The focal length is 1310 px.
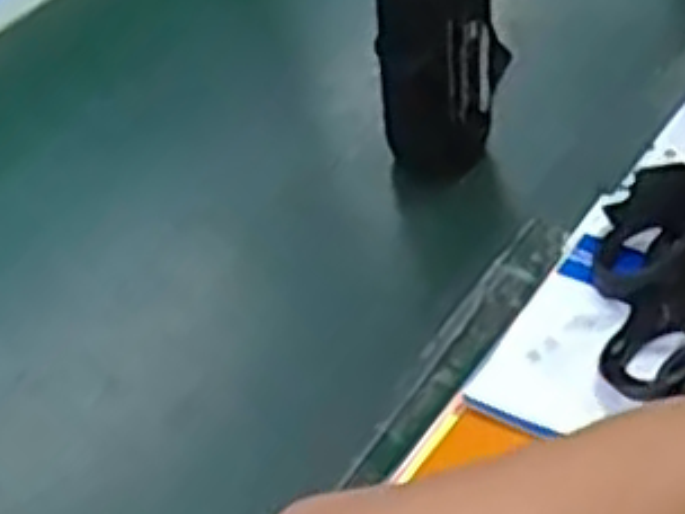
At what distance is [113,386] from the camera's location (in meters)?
0.715

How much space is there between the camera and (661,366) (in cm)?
62.2

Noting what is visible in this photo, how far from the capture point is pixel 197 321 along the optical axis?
0.753 m

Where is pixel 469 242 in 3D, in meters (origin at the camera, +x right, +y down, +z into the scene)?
(0.078, -0.009, 0.806)

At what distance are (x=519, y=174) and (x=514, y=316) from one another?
0.214m

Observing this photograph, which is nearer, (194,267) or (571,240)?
(571,240)

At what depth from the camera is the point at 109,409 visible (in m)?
0.702

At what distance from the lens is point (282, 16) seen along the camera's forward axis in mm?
1139

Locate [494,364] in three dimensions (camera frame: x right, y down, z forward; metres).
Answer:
(0.077, 0.054, 0.665)

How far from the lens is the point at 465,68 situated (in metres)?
0.761

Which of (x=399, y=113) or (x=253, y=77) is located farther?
(x=253, y=77)

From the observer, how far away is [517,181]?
88.0cm

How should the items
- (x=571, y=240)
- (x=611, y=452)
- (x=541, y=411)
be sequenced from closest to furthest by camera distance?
1. (x=611, y=452)
2. (x=541, y=411)
3. (x=571, y=240)

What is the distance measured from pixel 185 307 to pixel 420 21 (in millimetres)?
212

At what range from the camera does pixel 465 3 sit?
2.422ft

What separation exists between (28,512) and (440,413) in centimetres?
20.3

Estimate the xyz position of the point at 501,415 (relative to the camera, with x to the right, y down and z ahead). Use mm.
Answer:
(76, 76, 630)

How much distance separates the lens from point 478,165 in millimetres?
814

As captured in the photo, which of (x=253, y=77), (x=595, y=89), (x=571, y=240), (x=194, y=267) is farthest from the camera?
(x=253, y=77)

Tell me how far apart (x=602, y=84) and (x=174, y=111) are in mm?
316

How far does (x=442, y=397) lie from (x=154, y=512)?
148 millimetres

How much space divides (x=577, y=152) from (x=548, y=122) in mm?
39

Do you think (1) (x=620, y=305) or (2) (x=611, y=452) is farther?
(1) (x=620, y=305)
